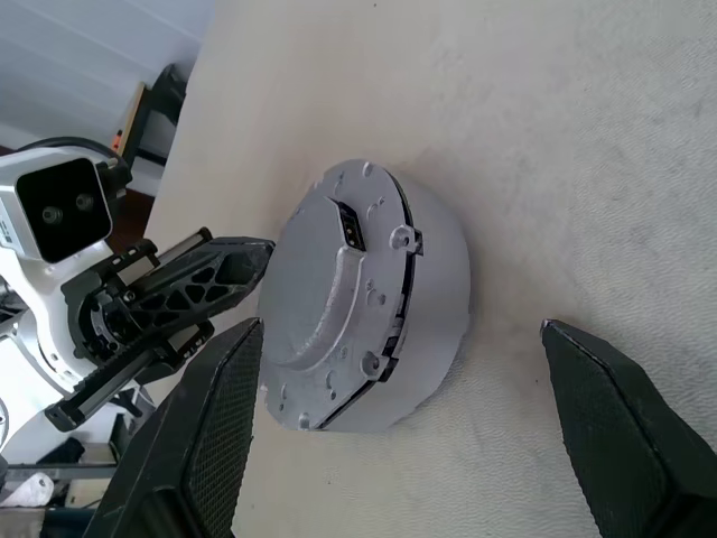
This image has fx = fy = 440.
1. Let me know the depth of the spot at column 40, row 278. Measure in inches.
7.0 in.
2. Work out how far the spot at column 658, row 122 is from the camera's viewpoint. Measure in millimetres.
99 mm.
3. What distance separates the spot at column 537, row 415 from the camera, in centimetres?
10.4 cm.
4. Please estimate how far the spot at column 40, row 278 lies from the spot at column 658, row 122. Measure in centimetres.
21.6 cm.
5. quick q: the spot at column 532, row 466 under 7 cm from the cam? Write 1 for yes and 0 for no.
0
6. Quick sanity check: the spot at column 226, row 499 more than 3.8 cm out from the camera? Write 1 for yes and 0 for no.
1
